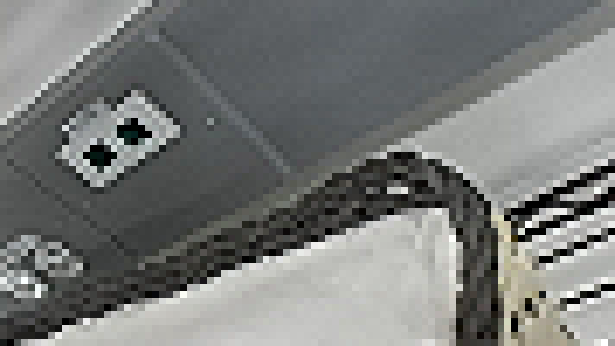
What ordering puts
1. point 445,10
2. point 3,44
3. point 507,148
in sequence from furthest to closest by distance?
1. point 507,148
2. point 3,44
3. point 445,10

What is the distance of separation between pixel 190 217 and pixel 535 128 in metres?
0.223

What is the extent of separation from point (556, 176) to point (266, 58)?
0.737 ft

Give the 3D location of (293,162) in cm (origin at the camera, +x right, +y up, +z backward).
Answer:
(-0.8, 0.6, -33.0)

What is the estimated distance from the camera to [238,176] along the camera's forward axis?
334 millimetres

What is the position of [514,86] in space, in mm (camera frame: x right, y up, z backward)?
(123, 51, -377)

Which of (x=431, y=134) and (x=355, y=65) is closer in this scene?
(x=355, y=65)

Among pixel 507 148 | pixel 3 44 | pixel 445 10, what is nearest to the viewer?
pixel 445 10

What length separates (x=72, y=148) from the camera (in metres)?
0.323

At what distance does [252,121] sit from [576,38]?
0.192 metres

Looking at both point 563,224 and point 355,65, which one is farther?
point 563,224

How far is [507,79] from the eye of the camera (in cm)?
37.3

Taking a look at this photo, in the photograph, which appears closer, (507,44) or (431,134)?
(507,44)

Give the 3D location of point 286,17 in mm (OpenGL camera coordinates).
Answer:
(-10, 70, -274)

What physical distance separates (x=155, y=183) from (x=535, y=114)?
0.236m

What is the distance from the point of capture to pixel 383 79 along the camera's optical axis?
0.295m

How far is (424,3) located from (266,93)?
8.5cm

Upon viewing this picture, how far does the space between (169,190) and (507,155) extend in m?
0.221

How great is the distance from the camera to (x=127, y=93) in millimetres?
301

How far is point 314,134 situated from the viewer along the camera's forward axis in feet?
1.041

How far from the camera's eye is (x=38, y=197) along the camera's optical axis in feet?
1.147

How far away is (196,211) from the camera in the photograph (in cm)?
35.3

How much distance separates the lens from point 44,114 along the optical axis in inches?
12.22
